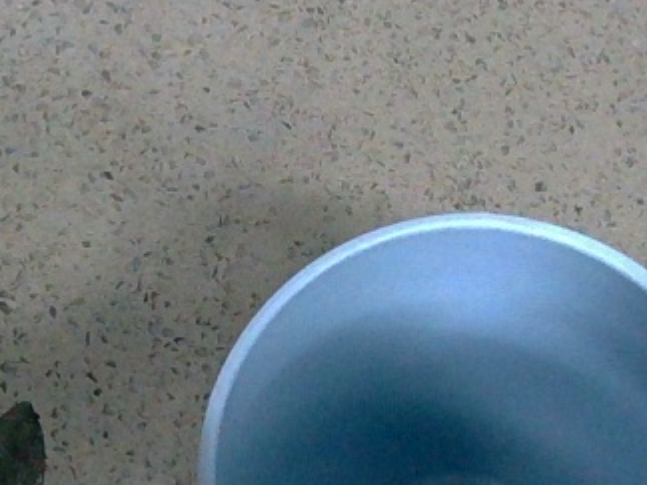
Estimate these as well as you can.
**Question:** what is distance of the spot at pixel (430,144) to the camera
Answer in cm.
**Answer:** 23.6

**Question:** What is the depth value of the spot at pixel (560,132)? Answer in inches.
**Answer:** 9.8

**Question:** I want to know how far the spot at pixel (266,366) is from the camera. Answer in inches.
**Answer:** 4.6

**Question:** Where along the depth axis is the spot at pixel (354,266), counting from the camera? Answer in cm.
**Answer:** 11.6

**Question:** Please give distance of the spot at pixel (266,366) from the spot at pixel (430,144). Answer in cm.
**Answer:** 13.4

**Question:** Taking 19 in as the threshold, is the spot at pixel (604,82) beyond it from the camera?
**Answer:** no

